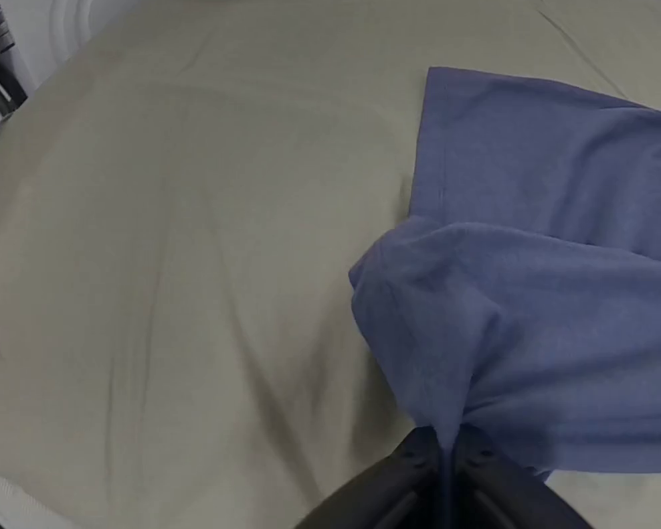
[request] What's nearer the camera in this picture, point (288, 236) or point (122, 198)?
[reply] point (288, 236)
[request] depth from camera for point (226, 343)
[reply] 19.9 centimetres
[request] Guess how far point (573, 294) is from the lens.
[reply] 15.3 centimetres
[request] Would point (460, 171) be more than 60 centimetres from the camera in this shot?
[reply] no
